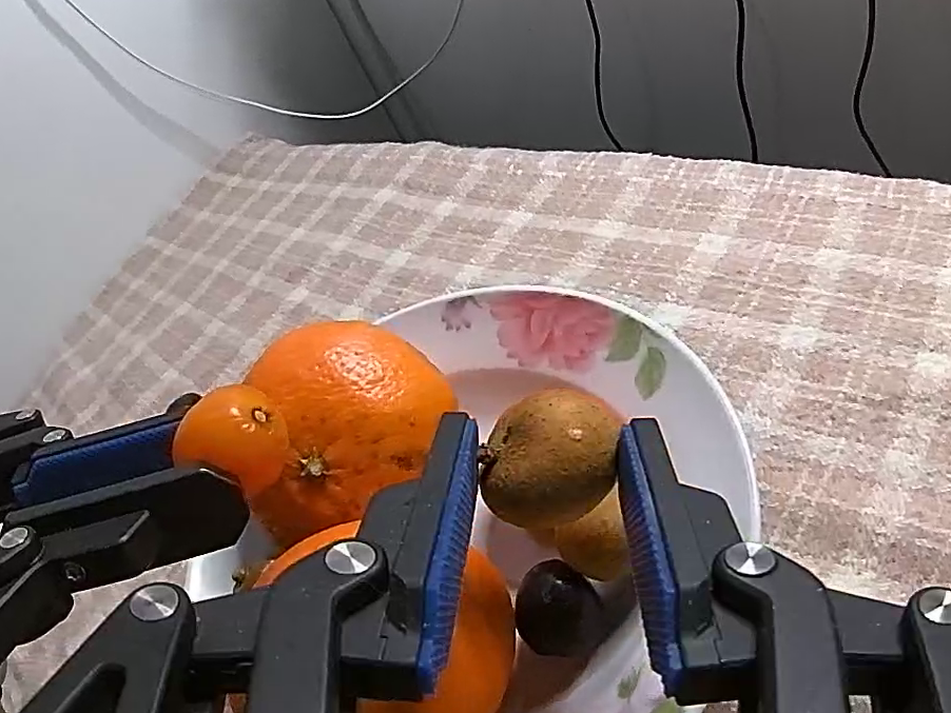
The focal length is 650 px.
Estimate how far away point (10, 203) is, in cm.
37.8
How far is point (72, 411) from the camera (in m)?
0.327
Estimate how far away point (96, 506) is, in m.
0.097
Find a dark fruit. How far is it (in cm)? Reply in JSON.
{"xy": [557, 611], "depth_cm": 14.1}
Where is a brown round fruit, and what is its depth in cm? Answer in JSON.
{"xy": [550, 454], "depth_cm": 11.9}
